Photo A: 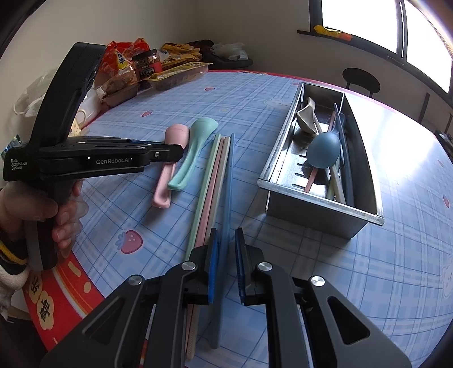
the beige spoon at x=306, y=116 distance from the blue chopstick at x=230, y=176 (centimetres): 15
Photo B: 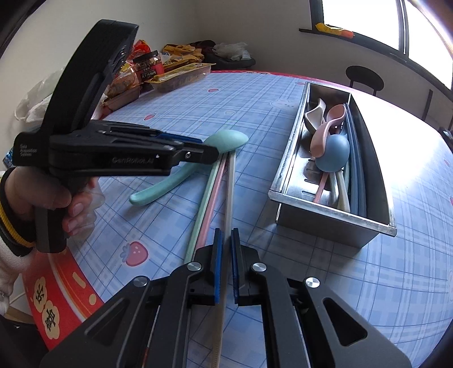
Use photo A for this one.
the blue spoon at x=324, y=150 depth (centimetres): 15
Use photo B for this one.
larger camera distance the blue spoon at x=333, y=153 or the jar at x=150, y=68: jar
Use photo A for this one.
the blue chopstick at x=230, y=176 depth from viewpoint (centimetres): 17
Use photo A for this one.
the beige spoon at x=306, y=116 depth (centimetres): 21
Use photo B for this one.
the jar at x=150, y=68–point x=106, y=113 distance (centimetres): 21
